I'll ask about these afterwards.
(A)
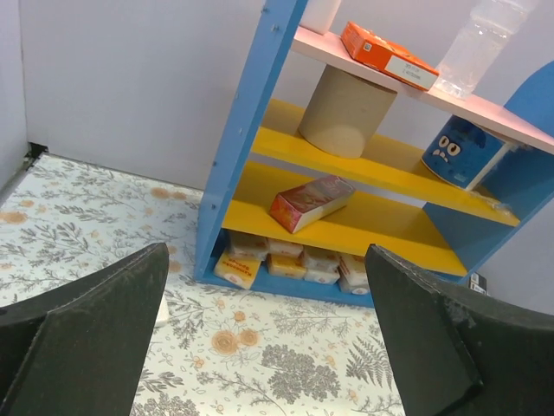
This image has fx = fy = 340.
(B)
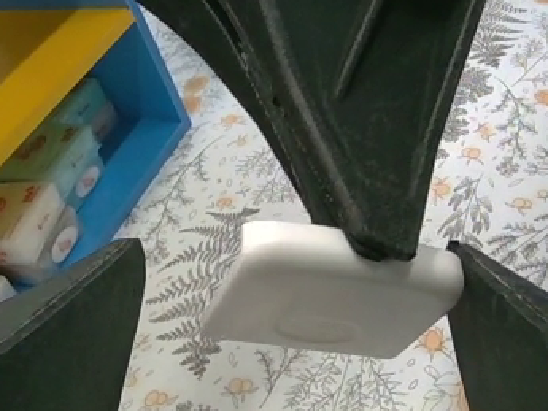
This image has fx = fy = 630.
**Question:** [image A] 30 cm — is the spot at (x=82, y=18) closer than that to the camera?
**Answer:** Nope

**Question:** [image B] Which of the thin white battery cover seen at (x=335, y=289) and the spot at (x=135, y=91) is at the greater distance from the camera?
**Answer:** The spot at (x=135, y=91)

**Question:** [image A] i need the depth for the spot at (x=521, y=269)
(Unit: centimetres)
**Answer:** 87.8 cm

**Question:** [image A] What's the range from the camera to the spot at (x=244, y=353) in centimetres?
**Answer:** 50.7 cm

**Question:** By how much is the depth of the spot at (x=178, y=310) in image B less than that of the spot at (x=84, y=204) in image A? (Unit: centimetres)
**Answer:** 13.8 cm

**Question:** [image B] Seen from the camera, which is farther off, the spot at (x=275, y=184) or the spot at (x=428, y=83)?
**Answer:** The spot at (x=275, y=184)

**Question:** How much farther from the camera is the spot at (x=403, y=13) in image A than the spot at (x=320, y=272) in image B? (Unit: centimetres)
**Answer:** 48.9 cm

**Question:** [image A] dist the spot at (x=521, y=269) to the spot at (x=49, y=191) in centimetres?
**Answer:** 110.7 cm

